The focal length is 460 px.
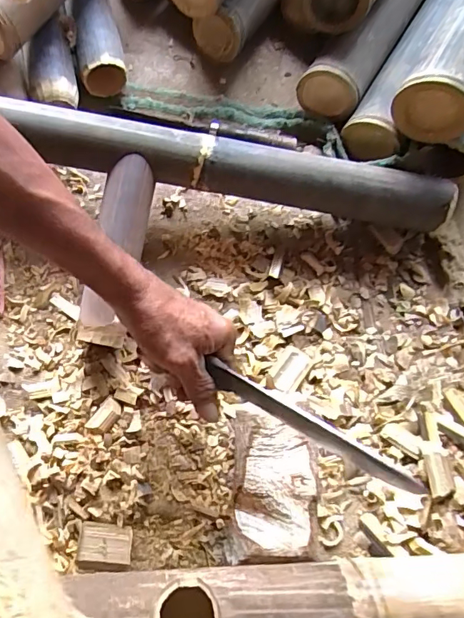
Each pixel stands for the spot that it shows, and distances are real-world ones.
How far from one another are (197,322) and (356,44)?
41.6cm

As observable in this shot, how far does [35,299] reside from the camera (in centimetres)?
49.9

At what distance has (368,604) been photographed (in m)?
0.385

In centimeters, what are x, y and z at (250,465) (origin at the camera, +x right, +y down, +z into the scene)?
(1.0, 14.3, 45.0)

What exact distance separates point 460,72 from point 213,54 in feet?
0.996

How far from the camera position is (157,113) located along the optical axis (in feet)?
1.917

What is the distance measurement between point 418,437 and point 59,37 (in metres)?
0.617

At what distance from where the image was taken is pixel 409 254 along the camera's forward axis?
0.587 meters

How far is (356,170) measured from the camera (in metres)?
0.523

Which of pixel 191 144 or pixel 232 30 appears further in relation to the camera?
pixel 232 30

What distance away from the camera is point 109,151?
18.65 inches

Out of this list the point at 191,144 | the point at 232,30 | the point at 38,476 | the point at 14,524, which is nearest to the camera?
the point at 14,524

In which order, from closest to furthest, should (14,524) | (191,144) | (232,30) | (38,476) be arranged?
(14,524) → (38,476) → (191,144) → (232,30)

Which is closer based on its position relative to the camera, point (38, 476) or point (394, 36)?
point (38, 476)

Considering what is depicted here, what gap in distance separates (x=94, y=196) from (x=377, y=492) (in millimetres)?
449

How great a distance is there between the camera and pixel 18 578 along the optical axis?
26.9 cm

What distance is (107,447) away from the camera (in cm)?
47.3

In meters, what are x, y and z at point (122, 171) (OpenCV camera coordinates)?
(-0.122, -0.148, 0.473)

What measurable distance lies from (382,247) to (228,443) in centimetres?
29.1

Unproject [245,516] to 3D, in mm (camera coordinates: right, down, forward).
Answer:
(5, 187, 446)

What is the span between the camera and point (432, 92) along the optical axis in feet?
1.632

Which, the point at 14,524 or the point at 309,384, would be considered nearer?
the point at 14,524
